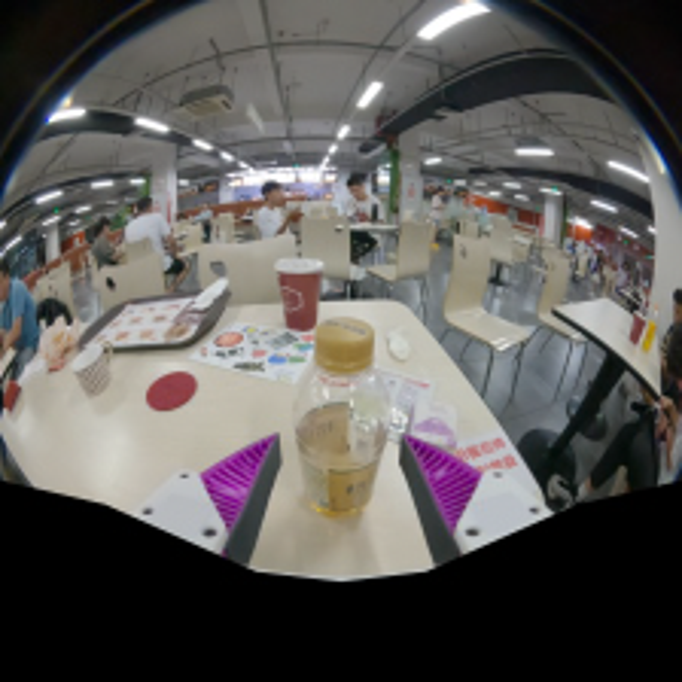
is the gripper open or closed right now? Open
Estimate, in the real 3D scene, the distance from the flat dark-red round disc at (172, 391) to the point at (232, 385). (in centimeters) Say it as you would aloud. Ten centimetres.
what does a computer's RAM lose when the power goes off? Its stored data
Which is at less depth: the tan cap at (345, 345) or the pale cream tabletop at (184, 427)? The tan cap.
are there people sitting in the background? Yes, several
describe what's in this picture A gripper with purple ribbed fingers is at a cream table in a busy food court, with a capped plastic bottle between its fingers and a red cup, a tray and some printed papers nearby.
